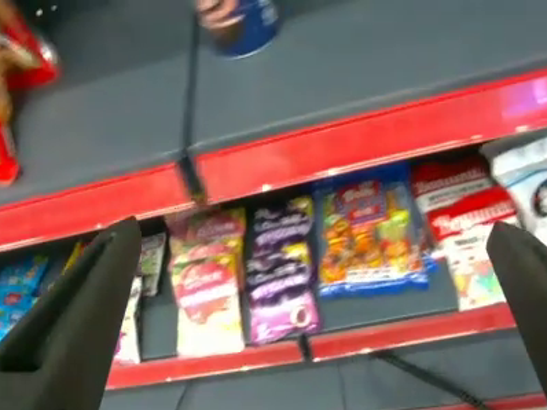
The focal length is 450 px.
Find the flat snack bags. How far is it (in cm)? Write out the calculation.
Position in the image: (285, 262)
Edge pixels: (246, 269), (314, 265)
Size in pixels = √((314 − 246)² + (269 − 265)²) = 68 px
Physical size ≈ 11.4 cm
Distance = focal length × physical size / size in pixels = 450 × 11.4 / 68 = 75.4 cm
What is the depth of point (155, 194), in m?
0.364
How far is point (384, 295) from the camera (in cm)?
66.8
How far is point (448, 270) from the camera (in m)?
0.659
